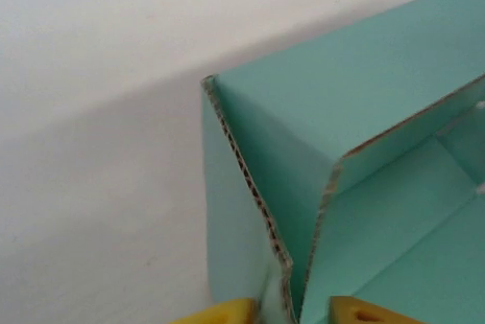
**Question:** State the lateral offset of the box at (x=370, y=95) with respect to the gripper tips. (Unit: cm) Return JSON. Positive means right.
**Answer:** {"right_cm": 1.6}

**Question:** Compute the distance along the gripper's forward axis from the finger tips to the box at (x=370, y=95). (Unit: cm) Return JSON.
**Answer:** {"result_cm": 1.4}

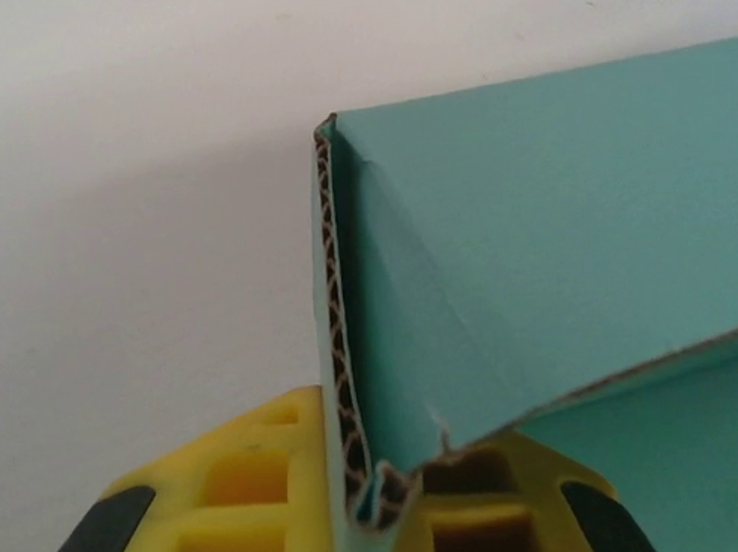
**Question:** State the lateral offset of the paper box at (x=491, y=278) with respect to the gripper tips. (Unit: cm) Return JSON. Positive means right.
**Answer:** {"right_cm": 2.0}

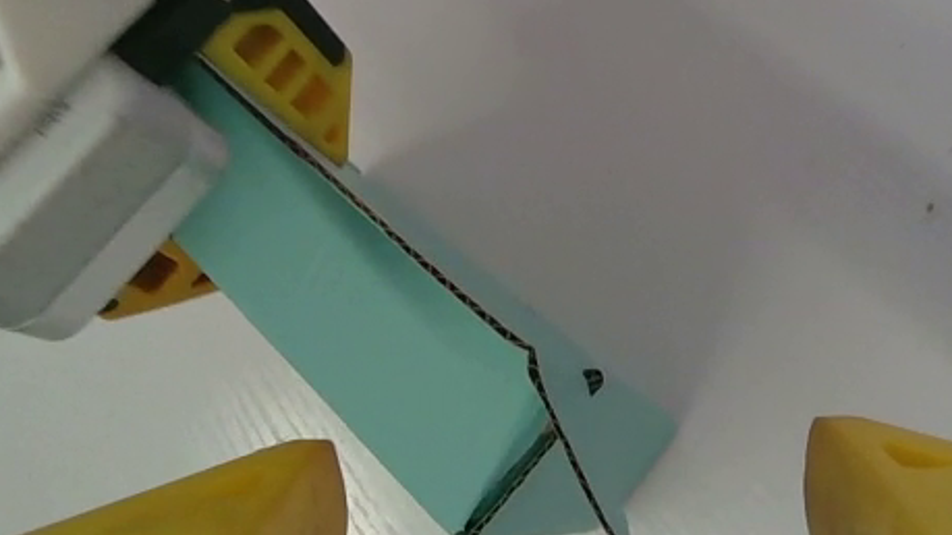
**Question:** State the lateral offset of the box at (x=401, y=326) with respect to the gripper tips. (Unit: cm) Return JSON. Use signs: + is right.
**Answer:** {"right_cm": -2.8}

